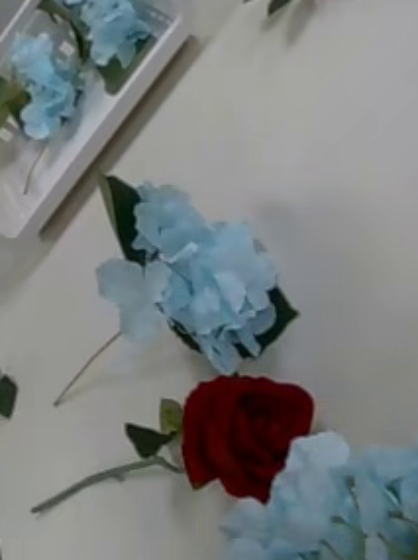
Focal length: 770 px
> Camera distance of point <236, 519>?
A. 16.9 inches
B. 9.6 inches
A.
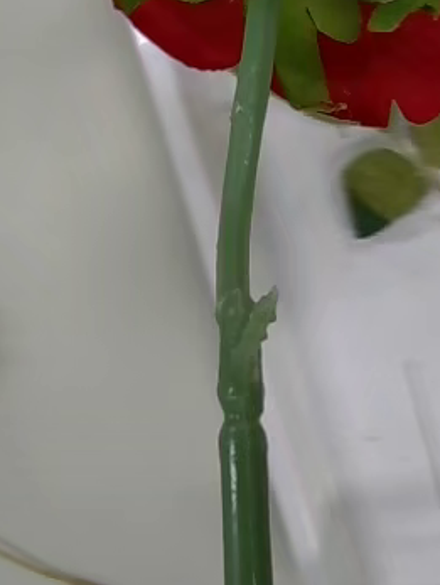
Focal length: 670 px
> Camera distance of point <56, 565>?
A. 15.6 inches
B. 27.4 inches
A.
